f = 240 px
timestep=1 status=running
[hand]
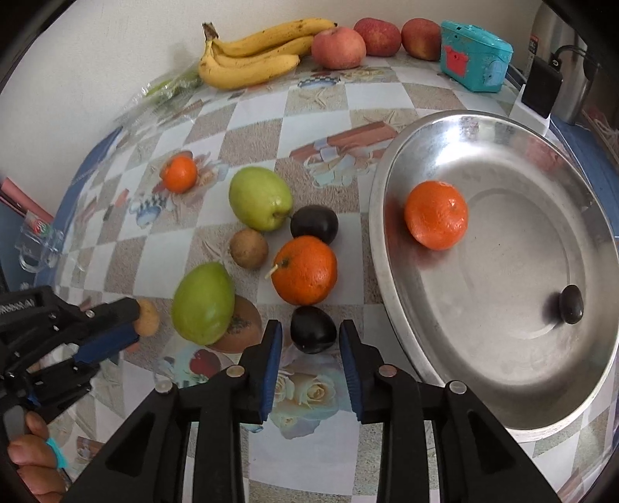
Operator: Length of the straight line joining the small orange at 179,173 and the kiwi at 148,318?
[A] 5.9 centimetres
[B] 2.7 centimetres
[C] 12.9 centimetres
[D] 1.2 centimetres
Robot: C
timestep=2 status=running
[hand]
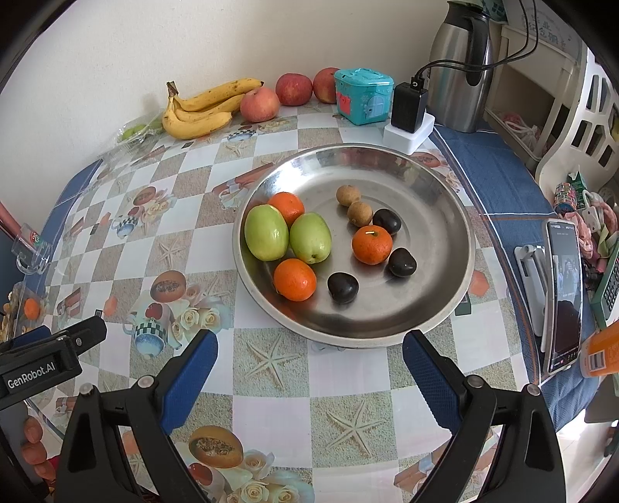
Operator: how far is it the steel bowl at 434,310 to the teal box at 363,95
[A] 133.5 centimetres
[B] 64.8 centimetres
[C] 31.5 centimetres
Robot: C
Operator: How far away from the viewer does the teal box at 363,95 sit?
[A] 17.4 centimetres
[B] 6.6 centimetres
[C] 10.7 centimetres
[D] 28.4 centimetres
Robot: D
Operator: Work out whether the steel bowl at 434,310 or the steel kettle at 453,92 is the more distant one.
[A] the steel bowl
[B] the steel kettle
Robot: B
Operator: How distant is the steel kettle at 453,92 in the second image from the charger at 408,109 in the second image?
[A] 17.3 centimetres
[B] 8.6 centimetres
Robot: A
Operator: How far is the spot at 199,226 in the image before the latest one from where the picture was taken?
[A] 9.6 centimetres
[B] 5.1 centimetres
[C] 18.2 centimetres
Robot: C
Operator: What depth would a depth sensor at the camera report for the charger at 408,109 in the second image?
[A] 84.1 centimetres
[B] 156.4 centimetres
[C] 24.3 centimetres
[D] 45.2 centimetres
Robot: C
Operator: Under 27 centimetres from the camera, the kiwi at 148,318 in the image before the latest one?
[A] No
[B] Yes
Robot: B
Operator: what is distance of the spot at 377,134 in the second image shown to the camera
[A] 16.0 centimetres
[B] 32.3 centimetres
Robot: B
